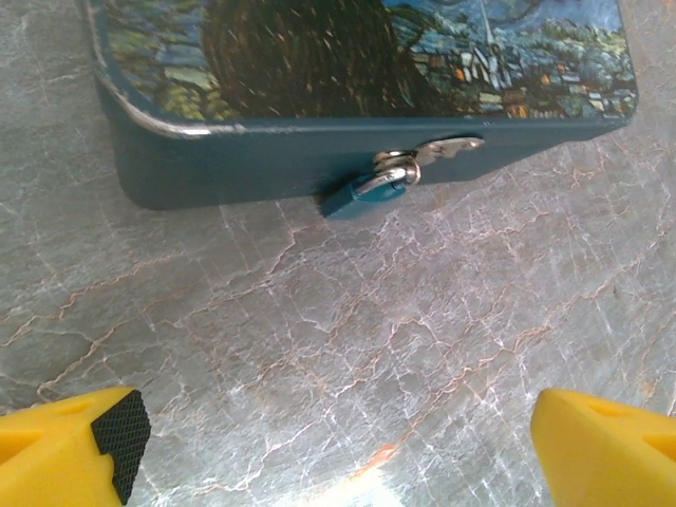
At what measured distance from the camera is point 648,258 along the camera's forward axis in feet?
0.892

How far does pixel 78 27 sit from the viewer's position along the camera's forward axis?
139mm

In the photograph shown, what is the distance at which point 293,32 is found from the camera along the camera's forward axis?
0.290 feet

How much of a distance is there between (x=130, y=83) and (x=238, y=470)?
126mm

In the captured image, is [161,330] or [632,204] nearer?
[161,330]

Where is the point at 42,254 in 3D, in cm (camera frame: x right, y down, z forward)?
(-8.9, 0.0, 12.6)

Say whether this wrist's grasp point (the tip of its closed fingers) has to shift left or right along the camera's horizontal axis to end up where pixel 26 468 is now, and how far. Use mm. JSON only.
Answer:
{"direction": "left", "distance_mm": 46}

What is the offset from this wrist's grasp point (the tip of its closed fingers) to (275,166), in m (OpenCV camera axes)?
(-0.017, -0.059, 0.021)

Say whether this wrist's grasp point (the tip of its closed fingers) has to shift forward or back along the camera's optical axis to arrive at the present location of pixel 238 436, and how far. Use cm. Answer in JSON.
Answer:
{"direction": "forward", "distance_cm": 5.1}

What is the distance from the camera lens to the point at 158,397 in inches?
5.31

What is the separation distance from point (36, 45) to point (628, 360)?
32.5 centimetres

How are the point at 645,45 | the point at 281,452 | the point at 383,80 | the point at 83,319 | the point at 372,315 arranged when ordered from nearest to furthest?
1. the point at 383,80
2. the point at 83,319
3. the point at 281,452
4. the point at 372,315
5. the point at 645,45

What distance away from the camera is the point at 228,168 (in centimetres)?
10.8

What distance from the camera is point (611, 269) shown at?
0.252 m

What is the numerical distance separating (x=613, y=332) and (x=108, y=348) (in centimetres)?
26.4

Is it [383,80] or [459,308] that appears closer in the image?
[383,80]

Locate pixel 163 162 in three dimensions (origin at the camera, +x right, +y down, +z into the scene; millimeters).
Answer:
(-39, -21, 96)

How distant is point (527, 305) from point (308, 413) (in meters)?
0.130

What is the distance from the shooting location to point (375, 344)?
173 mm

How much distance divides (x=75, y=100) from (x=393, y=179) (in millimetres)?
107

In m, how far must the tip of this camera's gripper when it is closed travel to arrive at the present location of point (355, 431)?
0.079

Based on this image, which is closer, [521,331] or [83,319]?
[83,319]

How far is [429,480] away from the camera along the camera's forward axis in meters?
0.176

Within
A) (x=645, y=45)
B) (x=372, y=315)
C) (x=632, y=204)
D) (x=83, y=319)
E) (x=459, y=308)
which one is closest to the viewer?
(x=83, y=319)

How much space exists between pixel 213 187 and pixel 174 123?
0.048 metres

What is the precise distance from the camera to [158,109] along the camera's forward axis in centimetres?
7.5

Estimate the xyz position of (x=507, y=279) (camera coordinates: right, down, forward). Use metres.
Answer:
(0.089, 0.013, 0.212)
